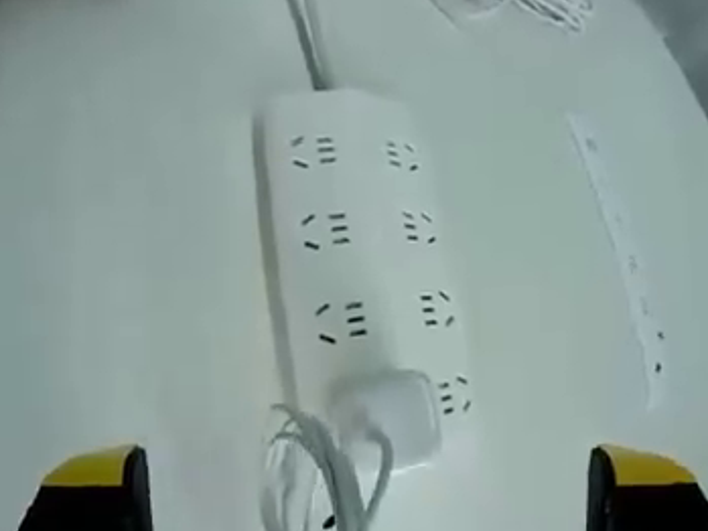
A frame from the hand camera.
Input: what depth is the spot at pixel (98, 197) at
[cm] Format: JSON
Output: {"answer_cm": 19.6}
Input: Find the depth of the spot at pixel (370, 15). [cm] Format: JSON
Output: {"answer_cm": 31.3}
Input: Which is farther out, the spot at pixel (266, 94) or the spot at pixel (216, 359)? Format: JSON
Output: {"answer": "spot at pixel (266, 94)"}
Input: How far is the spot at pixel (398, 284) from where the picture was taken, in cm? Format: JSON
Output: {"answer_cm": 20.7}
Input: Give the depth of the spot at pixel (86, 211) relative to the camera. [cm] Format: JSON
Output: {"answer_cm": 19.1}
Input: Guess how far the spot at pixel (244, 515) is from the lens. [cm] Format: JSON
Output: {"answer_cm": 17.4}
